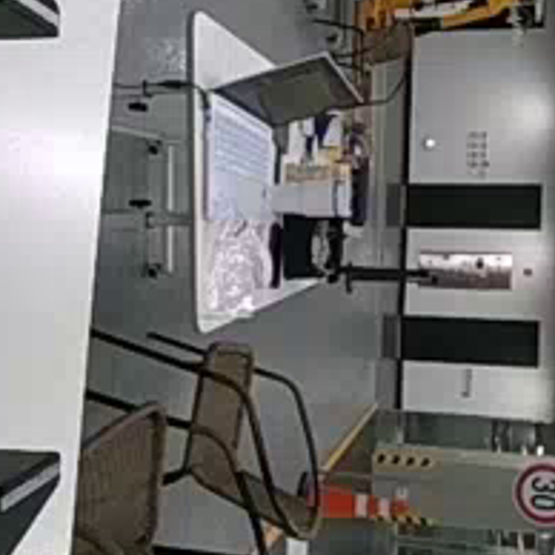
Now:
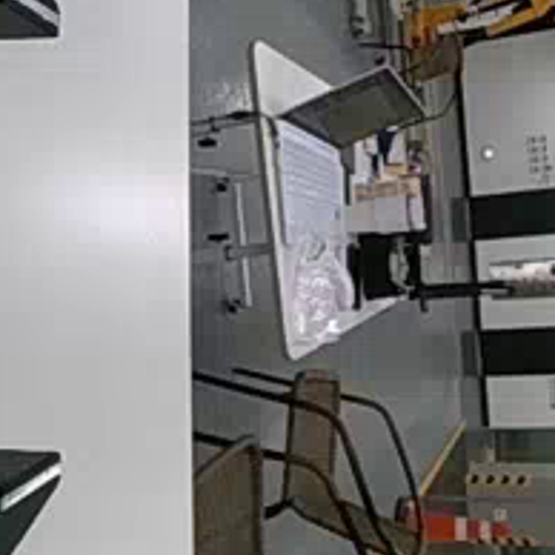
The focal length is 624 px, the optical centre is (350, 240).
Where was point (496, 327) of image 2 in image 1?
[418, 314]
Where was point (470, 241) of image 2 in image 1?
[403, 227]
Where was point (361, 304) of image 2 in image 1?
[280, 283]
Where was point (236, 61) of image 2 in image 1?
[177, 26]
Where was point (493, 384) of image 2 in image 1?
[409, 369]
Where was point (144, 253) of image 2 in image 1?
[50, 220]
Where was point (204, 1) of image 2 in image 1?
out of view
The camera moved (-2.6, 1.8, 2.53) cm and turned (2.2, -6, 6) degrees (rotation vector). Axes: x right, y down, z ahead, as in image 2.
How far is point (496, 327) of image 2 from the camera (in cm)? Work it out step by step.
In image 1: (418, 314)
Lens distortion: small
With the camera's turn undone = (418, 314) rotated by (-2.2, 6, -6) degrees = (494, 329)
Shift in x = 494 − 496 = -2 px, too small to triangulate
Depth ≈ 995.0 cm
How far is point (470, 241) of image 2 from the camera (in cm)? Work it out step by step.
In image 1: (403, 227)
Lens distortion: small
With the camera's turn undone = (403, 227) rotated by (-2.2, 6, -6) degrees = (469, 242)
Shift in x = 469 − 470 = -1 px, too small to triangulate
Depth ≈ 994.9 cm
